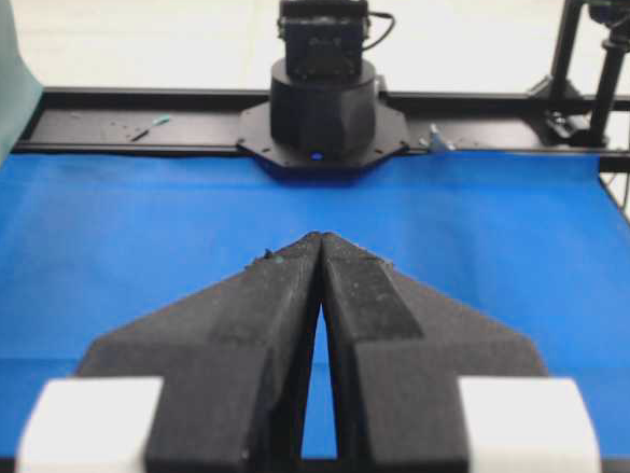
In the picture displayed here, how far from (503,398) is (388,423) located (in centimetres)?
1.3

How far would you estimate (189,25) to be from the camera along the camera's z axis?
3.119 m

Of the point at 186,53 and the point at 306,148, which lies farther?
the point at 186,53

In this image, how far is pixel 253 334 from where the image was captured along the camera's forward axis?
0.319ft

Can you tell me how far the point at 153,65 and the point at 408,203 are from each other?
219.8 centimetres

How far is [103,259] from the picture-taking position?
2.102 ft

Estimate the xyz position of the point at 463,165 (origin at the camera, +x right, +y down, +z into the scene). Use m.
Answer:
(0.166, -0.080, 0.767)

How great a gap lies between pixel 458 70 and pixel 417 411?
8.235 ft

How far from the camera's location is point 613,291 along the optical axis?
0.610 m

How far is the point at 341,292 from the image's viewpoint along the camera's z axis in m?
0.119

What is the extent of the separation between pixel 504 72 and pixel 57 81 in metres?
1.651

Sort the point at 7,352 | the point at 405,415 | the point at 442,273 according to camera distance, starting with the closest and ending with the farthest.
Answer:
the point at 405,415 → the point at 7,352 → the point at 442,273

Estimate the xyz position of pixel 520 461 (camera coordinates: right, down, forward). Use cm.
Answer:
(2.2, 2.4, 7.3)

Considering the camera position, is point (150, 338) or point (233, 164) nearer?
point (150, 338)

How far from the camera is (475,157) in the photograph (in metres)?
0.769

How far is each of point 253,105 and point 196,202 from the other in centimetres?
25.2

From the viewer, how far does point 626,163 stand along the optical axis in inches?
31.08

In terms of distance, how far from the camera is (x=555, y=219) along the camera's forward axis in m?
0.706

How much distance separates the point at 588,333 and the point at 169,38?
2710 millimetres

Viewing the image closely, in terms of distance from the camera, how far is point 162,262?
63.7cm

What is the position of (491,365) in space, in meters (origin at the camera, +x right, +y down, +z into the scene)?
(0.022, 0.016, 0.088)

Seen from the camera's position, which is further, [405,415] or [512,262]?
[512,262]

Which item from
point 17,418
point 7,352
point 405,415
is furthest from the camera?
point 7,352
